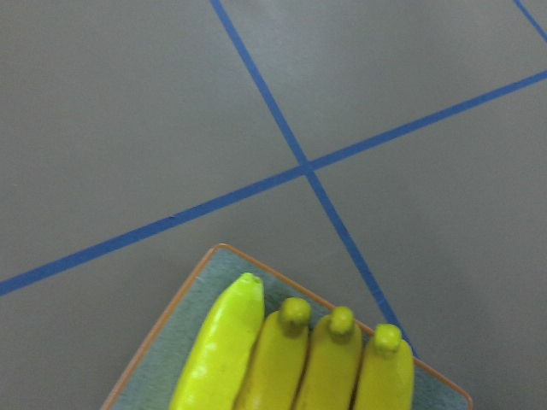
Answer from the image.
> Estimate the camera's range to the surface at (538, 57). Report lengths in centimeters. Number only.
48.9
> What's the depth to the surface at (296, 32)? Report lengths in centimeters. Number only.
42.2
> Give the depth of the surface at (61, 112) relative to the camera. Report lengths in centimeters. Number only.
33.9
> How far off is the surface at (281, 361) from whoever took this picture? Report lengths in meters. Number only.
0.238
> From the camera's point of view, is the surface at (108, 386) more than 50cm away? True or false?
False.
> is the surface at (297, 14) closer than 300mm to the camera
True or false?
False.
